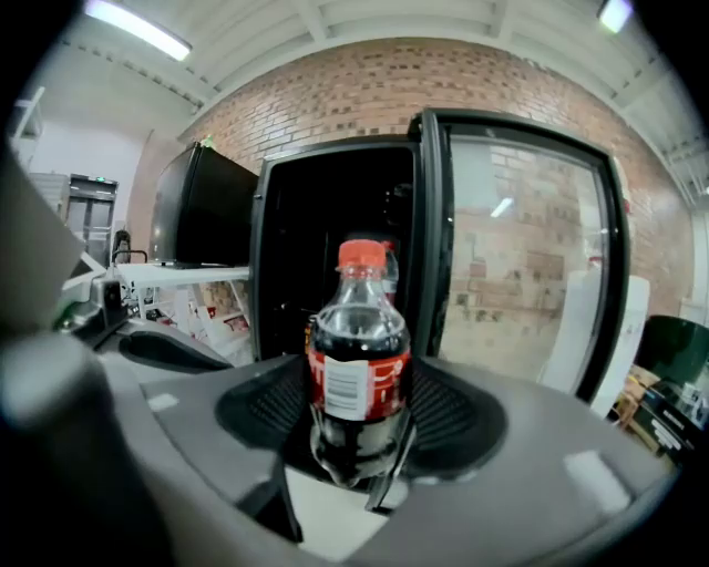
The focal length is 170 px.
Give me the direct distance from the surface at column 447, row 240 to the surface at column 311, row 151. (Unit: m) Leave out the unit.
0.318
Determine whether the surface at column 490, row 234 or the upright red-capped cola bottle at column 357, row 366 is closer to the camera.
upright red-capped cola bottle at column 357, row 366
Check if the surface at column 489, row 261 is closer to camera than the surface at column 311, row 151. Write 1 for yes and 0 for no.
1
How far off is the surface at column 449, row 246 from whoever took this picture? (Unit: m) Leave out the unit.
0.194
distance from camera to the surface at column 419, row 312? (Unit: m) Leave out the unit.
0.200
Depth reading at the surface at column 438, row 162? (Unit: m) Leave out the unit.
0.181
